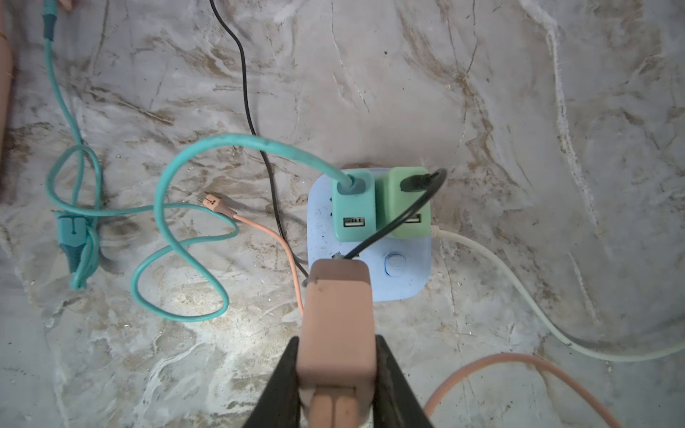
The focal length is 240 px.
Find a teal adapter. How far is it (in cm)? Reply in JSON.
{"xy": [353, 201], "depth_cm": 13.9}
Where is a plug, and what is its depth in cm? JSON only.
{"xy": [403, 183], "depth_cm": 13.8}
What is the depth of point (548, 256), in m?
0.221
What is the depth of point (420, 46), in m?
0.222
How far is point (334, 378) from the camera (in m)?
0.074
